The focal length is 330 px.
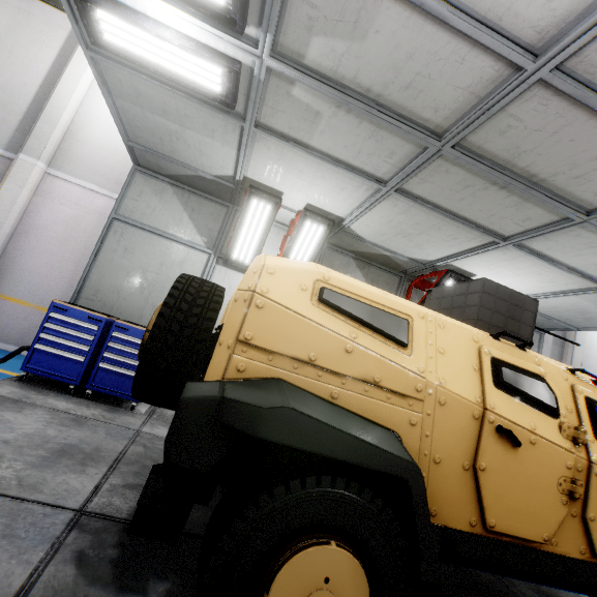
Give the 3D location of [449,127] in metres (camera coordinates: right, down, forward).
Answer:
(1.48, -1.68, 3.25)

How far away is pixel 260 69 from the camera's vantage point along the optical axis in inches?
125

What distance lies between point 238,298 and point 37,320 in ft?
24.7

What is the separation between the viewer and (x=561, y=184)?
11.6 ft

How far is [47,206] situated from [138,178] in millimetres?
3017

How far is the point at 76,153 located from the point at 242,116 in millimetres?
6062

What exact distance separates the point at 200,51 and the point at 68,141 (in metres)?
6.60

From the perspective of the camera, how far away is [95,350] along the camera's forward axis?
16.5 ft

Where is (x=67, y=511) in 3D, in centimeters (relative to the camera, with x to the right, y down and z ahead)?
(-160, 147, 229)

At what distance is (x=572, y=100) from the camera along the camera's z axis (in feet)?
8.69

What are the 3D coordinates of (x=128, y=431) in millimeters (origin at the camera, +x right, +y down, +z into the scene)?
(-2116, 1658, 4113)

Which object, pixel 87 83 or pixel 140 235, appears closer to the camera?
pixel 140 235

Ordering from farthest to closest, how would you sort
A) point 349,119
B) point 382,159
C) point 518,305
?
point 382,159 → point 349,119 → point 518,305

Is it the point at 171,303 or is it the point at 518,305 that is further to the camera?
the point at 518,305

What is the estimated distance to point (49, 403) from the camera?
13.7ft

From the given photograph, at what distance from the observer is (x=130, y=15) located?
298cm

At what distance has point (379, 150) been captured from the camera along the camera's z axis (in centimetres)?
386

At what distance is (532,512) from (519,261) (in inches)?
171

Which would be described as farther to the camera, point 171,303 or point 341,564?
point 171,303

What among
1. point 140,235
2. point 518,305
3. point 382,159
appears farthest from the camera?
point 140,235

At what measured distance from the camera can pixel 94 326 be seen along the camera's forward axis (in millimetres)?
4934

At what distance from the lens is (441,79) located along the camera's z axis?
2791 millimetres

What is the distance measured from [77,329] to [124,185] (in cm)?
282
